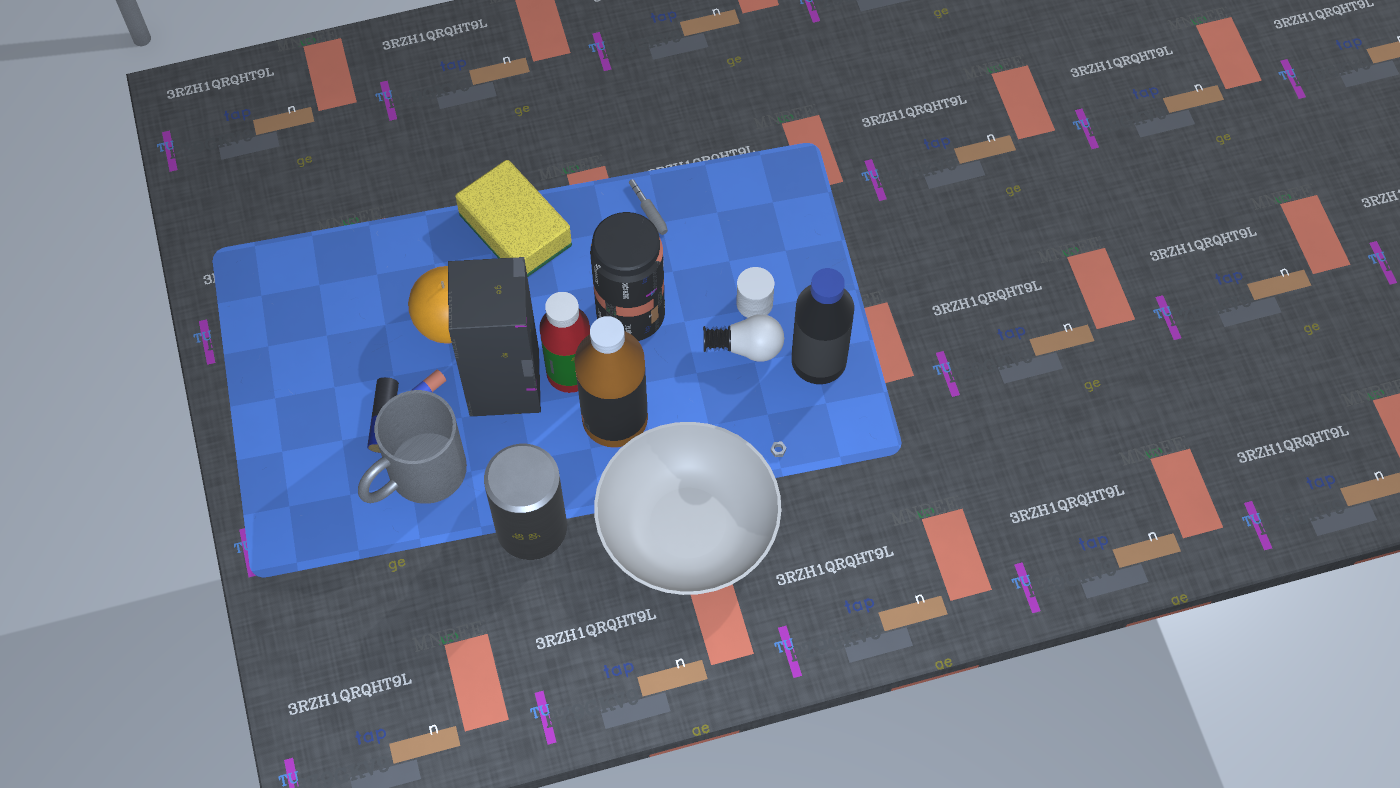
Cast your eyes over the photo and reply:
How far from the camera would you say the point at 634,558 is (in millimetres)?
1842

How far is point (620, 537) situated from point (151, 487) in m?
1.191

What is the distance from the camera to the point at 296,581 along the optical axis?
185.0 centimetres

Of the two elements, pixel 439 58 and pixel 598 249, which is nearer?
pixel 598 249

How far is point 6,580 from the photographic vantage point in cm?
275.9

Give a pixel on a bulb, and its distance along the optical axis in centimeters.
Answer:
[748,338], 191.4 centimeters

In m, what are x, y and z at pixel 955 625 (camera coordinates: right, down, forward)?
(0.232, 0.210, 1.831)

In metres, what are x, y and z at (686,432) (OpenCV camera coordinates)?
(-0.013, 0.036, 1.877)

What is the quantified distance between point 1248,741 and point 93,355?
5.560ft

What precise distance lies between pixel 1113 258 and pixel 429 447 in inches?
27.38

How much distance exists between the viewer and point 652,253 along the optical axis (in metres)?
1.835

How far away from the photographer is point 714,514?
6.149 feet

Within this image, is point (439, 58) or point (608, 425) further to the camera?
point (439, 58)

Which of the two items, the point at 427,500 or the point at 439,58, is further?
the point at 439,58

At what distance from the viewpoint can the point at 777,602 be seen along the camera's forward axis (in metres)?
1.841

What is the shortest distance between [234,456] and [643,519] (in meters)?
0.392

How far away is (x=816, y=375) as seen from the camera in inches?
75.60

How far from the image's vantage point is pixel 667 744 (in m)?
1.786
